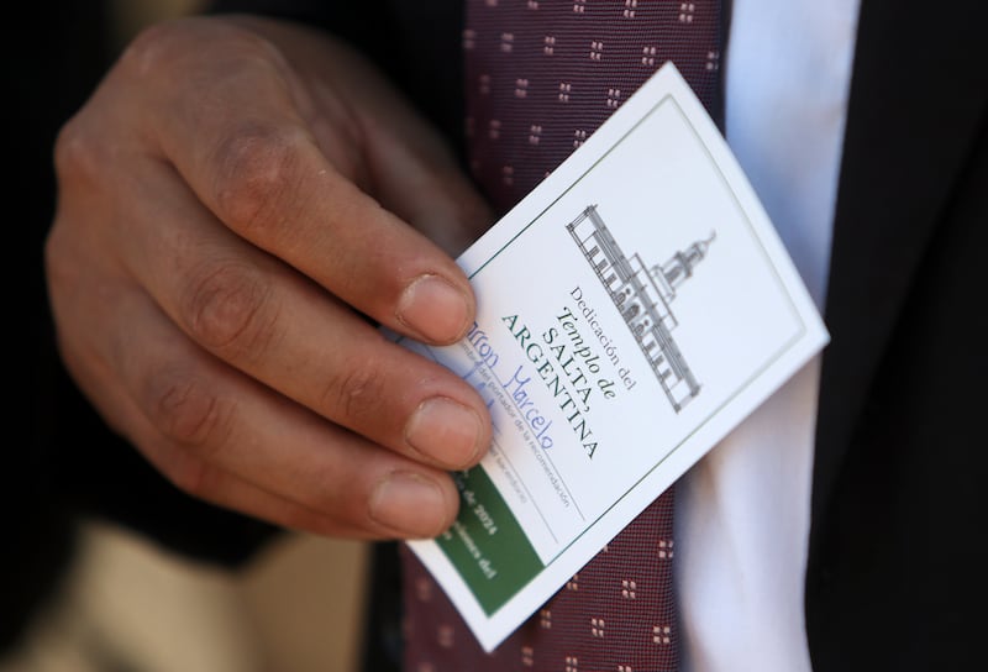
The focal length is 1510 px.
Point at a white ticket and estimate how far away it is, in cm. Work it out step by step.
Pixel: (609, 346)
Opposite edges: (476, 633), (713, 124)
Span in pixels = √((713 − 476)² + (633 − 124)²) = 561 px
Real span ≈ 10.5 cm
Distance = focal length × real span ÷ span in pixels = 1510 × 10.5 ÷ 561 = 28.3 cm
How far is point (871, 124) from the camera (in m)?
0.27
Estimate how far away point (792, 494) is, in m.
0.29
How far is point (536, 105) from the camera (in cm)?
30.7
